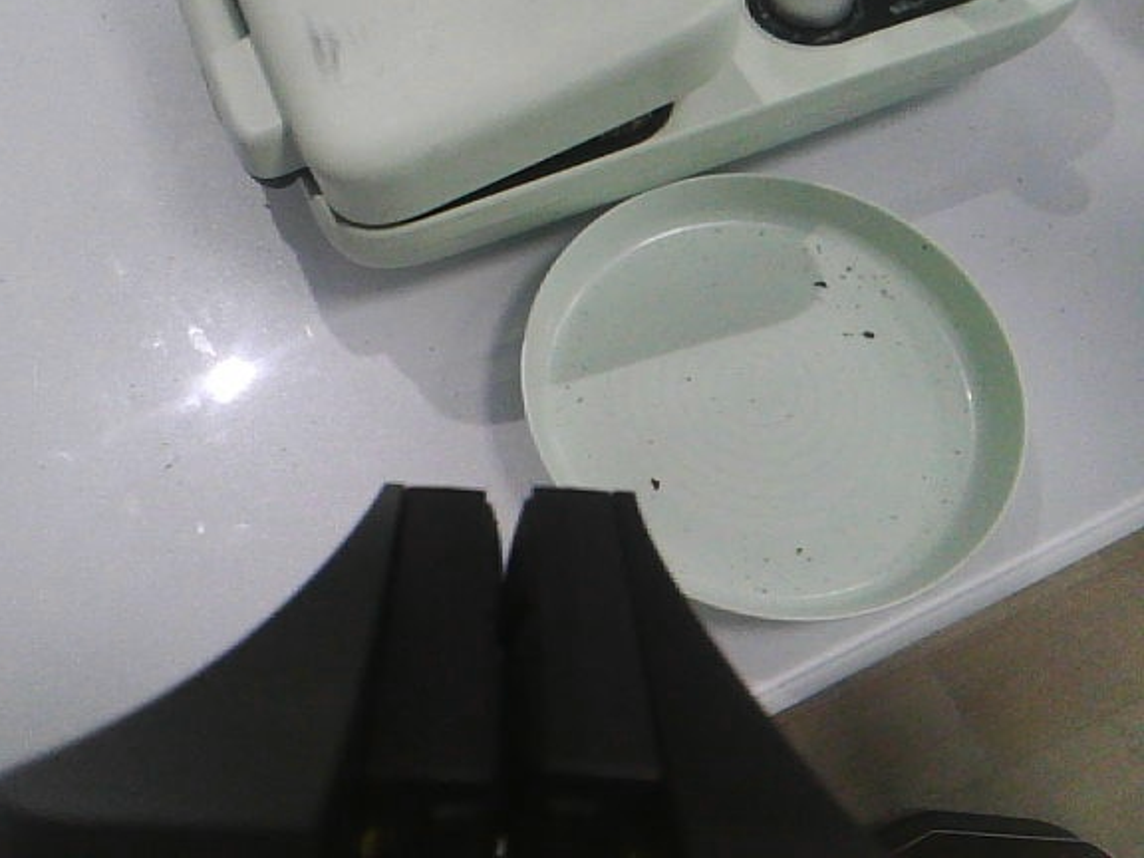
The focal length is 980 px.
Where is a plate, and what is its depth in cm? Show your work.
Position in the image: (757, 356)
Edges: (590, 229), (968, 555)
Size in the image = √((968 - 590)² + (555 - 229)²) = 499 px
Actual size ≈ 18.5 cm
Distance = focal length × actual size / size in the image = 980 × 18.5 / 499 = 36.3 cm
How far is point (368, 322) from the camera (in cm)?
41.0
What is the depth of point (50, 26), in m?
0.493
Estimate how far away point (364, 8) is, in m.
0.348
